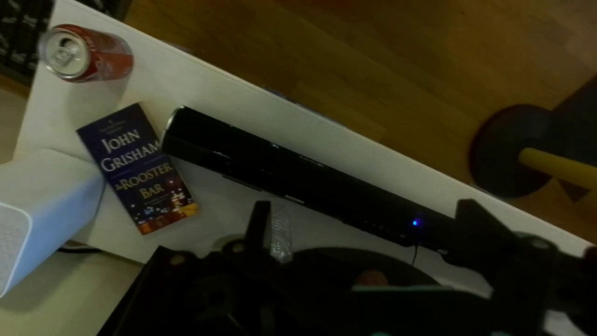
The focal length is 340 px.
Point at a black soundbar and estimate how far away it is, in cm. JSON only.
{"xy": [202, 140], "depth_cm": 47.4}
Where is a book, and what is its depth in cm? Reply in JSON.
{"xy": [119, 138], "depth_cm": 51.2}
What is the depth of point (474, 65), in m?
1.112
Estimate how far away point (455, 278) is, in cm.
64.6
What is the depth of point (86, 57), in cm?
39.2
